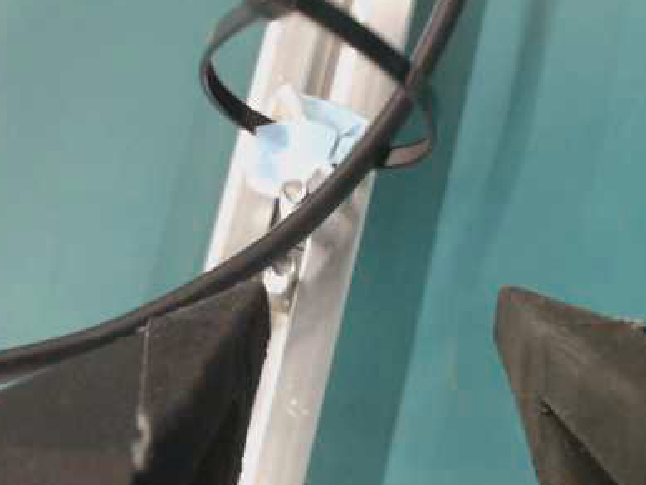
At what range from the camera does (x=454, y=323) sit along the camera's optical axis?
247 millimetres

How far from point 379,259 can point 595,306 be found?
5.3 cm

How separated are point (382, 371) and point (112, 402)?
0.509 ft

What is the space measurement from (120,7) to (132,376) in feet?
0.562

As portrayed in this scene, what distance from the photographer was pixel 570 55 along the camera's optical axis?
26.7 cm

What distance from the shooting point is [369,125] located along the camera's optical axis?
21.8cm

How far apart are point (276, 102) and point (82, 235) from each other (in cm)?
5.5

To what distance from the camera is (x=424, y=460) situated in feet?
0.783

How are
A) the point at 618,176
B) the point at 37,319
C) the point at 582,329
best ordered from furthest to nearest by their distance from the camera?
1. the point at 618,176
2. the point at 37,319
3. the point at 582,329

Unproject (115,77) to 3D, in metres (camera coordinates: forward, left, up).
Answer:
(0.249, 0.047, 0.038)

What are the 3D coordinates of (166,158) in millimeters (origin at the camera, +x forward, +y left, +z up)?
(246, 35, 19)

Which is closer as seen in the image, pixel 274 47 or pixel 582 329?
pixel 582 329

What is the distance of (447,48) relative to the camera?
10.35 inches

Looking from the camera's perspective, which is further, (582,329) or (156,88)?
(156,88)

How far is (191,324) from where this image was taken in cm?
11.8

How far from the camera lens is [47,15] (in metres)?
0.250

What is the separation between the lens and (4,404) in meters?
0.090

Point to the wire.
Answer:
(447, 15)

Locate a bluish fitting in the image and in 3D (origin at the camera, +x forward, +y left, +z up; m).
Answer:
(303,142), at (0.214, 0.004, 0.020)
